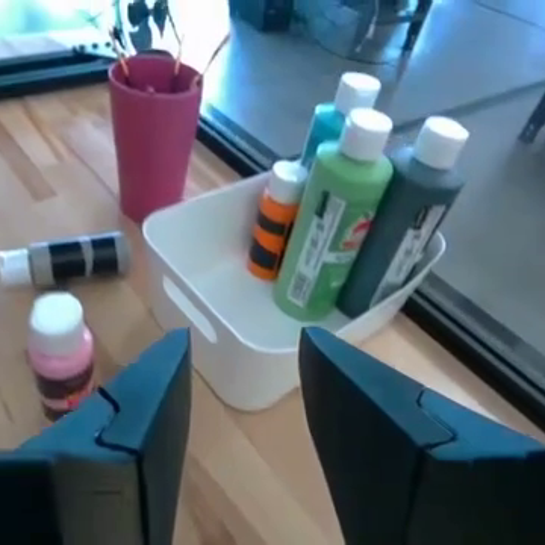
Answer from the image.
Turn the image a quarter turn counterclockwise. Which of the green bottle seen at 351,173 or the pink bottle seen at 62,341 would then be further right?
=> The pink bottle.
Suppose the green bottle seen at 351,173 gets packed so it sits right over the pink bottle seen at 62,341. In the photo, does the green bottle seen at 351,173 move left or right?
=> Left.
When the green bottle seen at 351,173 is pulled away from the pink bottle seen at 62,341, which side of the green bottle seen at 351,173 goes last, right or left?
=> Left.
